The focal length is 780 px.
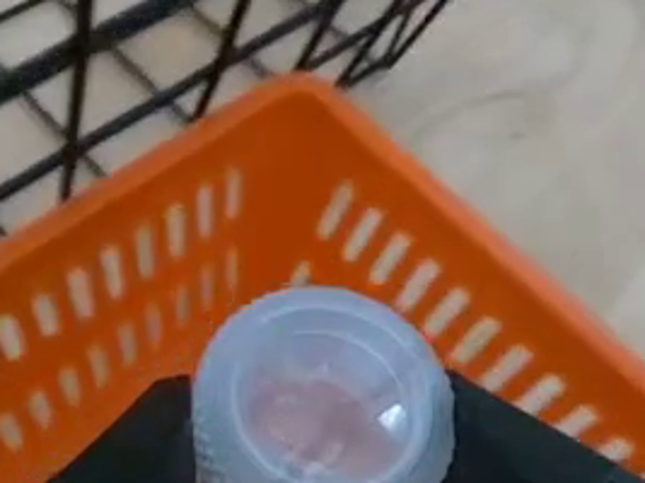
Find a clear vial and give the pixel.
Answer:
[320, 455]

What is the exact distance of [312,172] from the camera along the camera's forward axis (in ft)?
0.490

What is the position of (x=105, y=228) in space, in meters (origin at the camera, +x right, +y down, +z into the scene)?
(-0.037, -0.002, 0.128)

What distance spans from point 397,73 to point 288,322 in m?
0.148

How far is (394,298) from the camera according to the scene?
149 millimetres

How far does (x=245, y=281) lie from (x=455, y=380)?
7.6cm

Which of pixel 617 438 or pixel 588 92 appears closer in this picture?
pixel 617 438

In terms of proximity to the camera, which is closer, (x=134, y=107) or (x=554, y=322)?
(x=554, y=322)

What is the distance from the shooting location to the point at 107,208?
0.413 feet

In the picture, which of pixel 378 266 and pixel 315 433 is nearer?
pixel 315 433

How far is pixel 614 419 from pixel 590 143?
0.121m

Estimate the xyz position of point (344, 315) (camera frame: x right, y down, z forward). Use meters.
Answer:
(0.002, 0.010, 0.102)

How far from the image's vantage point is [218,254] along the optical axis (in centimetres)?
15.8

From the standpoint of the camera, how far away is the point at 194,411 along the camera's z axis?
94 mm

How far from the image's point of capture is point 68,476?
7.1cm

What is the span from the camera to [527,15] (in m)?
0.259

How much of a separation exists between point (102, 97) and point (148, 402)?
0.137 meters

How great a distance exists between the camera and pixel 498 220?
212mm
